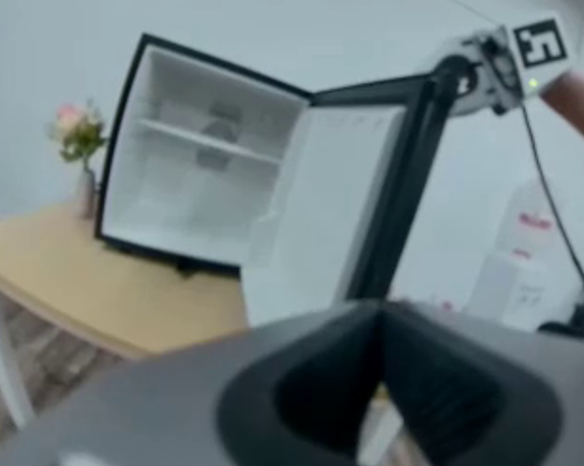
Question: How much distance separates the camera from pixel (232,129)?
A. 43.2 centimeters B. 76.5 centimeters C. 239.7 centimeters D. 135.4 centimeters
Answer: B

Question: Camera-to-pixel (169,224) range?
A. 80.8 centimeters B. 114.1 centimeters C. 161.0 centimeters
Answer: A

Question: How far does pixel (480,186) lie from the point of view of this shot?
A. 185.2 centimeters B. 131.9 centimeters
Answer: B

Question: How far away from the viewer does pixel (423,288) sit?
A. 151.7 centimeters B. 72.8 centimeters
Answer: A

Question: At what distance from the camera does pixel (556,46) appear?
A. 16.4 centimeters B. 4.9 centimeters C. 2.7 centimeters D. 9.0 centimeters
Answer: A

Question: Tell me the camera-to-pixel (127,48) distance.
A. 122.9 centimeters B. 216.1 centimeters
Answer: A

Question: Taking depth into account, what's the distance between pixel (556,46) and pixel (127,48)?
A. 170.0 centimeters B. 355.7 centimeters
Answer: A

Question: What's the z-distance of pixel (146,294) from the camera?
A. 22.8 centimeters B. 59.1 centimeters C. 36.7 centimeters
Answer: B

